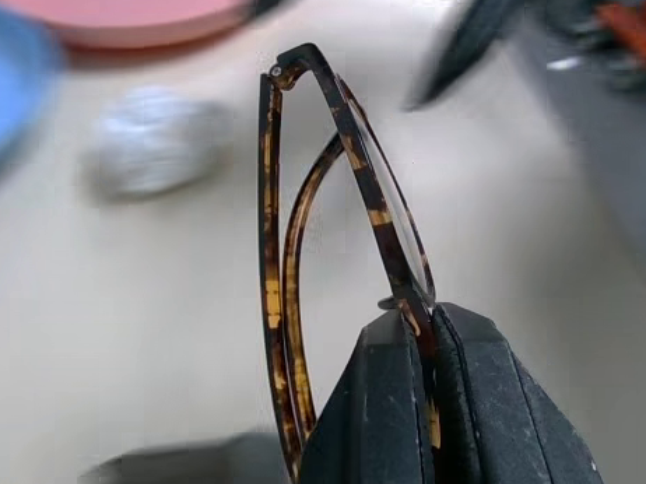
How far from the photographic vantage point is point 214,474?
0.169 metres

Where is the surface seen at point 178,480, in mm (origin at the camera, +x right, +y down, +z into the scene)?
(-44, 73, 169)

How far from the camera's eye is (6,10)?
0.349 meters

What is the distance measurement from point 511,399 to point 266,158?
9.3cm

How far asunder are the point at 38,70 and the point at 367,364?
30.9 centimetres

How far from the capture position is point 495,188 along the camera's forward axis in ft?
0.839

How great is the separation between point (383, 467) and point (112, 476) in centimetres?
14.2

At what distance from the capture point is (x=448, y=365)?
2.85 inches

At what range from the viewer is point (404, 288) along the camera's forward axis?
0.289ft

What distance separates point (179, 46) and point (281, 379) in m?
0.283

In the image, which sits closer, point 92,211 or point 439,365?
point 439,365

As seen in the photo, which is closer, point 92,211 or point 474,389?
point 474,389

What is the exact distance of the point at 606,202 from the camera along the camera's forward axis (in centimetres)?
25.2

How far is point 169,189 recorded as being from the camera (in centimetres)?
26.3

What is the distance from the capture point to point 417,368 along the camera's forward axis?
7.2 centimetres

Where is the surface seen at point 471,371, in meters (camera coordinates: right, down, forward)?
(0.019, 0.017, 0.069)

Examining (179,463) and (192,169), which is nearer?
(179,463)

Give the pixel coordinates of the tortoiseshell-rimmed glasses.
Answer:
(379, 217)
